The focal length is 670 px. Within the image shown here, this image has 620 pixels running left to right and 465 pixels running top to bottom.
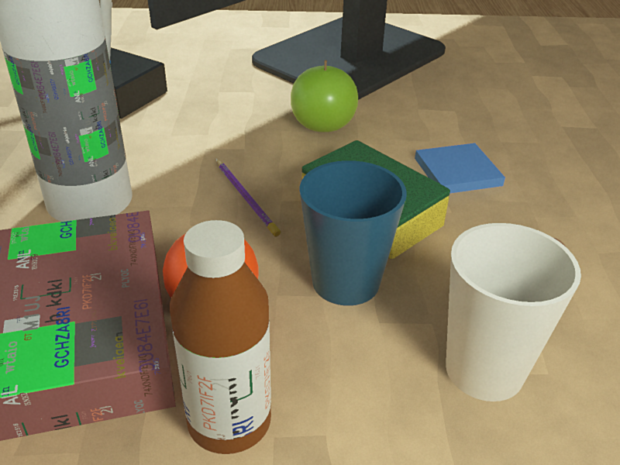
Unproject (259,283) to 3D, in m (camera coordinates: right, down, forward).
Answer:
(-0.028, 0.028, 0.362)

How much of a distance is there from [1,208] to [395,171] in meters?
0.351

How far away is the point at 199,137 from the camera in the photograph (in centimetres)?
69.9

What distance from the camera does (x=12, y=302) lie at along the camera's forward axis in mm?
446

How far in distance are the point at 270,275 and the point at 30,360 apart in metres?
0.193

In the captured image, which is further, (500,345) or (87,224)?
(87,224)

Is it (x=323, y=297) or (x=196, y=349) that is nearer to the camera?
(x=196, y=349)

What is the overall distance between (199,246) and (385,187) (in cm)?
20.5

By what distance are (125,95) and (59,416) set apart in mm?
406

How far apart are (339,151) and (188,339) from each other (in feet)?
0.999

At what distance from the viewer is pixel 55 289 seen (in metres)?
0.457

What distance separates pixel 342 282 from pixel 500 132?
33.0 centimetres

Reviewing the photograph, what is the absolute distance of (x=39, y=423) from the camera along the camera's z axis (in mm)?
408

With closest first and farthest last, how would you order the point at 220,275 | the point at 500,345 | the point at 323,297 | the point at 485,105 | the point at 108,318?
the point at 220,275, the point at 500,345, the point at 108,318, the point at 323,297, the point at 485,105

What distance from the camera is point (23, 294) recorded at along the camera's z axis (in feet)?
1.483

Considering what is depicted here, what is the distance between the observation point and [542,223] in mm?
596

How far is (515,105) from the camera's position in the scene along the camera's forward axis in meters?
0.772

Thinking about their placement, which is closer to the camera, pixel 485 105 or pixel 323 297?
pixel 323 297

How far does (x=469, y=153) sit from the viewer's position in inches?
26.26

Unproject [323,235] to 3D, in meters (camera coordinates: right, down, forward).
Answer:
(0.009, 0.002, 0.463)

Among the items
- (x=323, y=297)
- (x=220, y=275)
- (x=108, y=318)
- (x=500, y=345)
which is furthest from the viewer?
(x=323, y=297)

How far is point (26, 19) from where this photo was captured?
0.468m

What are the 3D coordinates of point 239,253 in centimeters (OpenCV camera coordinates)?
(-3.5, 1.0, 33.3)
